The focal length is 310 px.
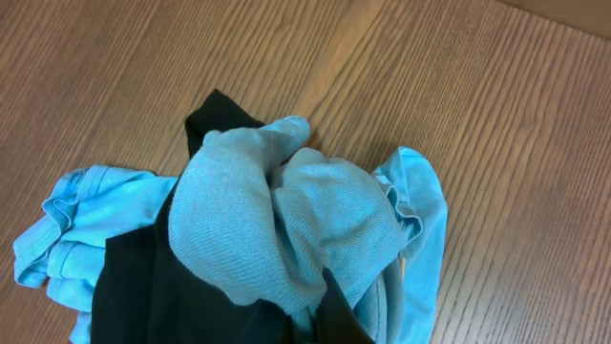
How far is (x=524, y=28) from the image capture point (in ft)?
1.092

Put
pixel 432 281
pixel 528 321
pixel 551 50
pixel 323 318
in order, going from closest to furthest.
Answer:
1. pixel 323 318
2. pixel 432 281
3. pixel 528 321
4. pixel 551 50

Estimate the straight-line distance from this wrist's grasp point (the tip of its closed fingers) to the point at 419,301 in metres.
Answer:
0.213

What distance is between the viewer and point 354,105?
13.09 inches

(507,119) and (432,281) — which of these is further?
(507,119)

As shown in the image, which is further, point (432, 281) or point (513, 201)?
point (513, 201)

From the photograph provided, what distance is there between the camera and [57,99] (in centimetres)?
35.2

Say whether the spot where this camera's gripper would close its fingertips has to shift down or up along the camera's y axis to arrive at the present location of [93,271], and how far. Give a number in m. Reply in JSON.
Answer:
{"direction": "down", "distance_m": 0.066}

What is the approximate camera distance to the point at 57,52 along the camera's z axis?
14.16 inches

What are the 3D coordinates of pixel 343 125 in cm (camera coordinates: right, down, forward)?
(4.3, -4.8, 33.1)

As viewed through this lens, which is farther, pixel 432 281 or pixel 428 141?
pixel 428 141

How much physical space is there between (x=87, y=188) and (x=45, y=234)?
0.193ft

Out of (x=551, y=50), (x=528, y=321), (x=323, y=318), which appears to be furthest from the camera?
(x=551, y=50)

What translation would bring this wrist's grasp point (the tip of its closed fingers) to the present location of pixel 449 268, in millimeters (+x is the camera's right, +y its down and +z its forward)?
(146, 63, 212)

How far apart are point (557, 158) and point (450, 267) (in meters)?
0.158

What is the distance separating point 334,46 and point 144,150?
0.783ft

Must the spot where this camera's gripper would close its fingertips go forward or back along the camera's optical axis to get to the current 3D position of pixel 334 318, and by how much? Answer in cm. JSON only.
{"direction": "back", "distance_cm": 3.3}

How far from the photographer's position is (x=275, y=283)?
0.081m

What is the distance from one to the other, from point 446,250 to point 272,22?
30.8 cm

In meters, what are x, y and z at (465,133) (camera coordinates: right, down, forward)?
(0.170, -0.039, 0.322)

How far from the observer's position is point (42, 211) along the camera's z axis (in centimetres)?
33.6

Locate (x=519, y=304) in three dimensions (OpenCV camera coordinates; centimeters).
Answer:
(21.2, 13.0, 29.9)

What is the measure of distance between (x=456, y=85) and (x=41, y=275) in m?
0.479

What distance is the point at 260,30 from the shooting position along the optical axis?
0.349m

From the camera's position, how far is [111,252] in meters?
0.289

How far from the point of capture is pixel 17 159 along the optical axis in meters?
0.345

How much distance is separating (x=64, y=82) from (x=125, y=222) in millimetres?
188
